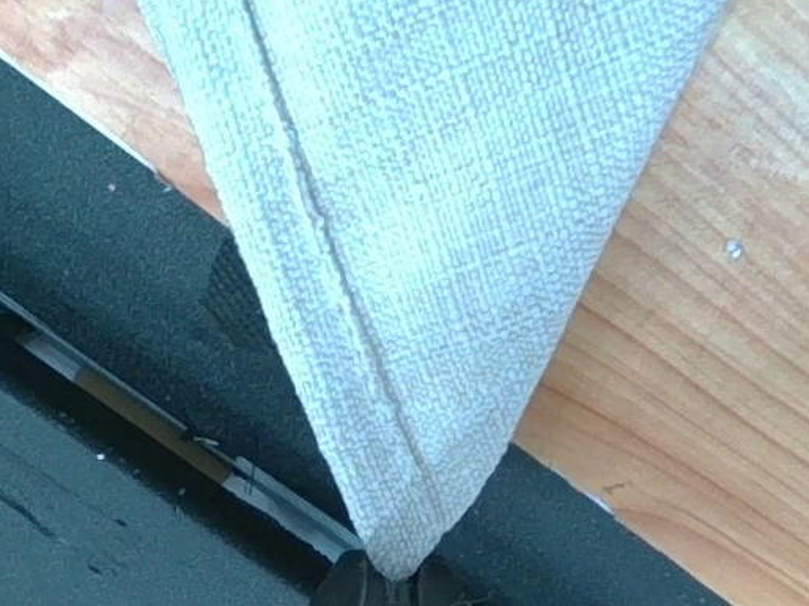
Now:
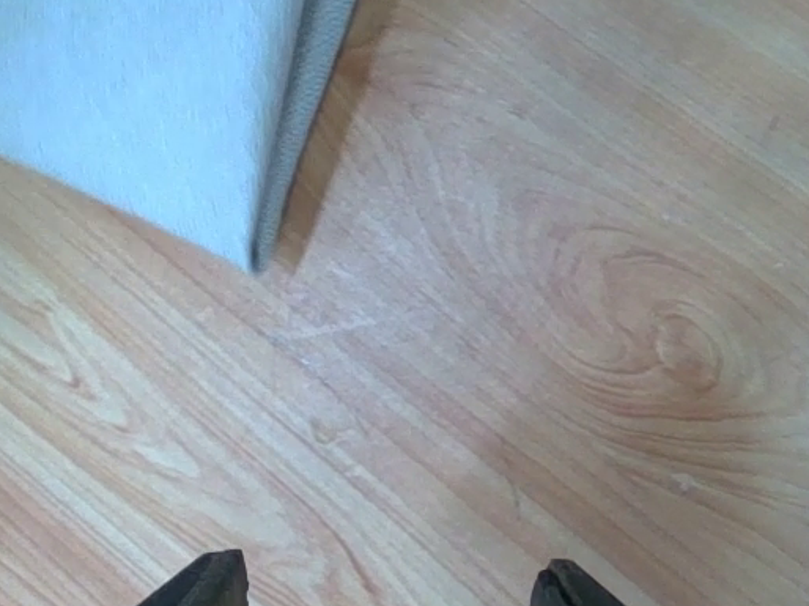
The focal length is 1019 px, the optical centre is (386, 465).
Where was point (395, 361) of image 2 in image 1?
out of view
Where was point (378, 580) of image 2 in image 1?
out of view
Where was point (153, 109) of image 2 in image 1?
out of view
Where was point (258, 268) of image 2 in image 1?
out of view
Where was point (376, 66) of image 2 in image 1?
out of view
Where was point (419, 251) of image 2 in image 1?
out of view
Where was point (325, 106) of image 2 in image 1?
out of view
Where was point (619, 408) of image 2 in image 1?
out of view
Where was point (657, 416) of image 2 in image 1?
out of view
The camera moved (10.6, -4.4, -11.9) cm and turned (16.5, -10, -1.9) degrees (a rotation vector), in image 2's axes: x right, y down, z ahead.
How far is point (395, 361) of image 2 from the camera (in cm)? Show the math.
Same point in image 1: out of view, so can't triangulate
Depth ≈ 20.7 cm
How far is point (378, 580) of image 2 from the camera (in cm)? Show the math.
Same point in image 1: out of view, so can't triangulate
Depth ≈ 21.9 cm
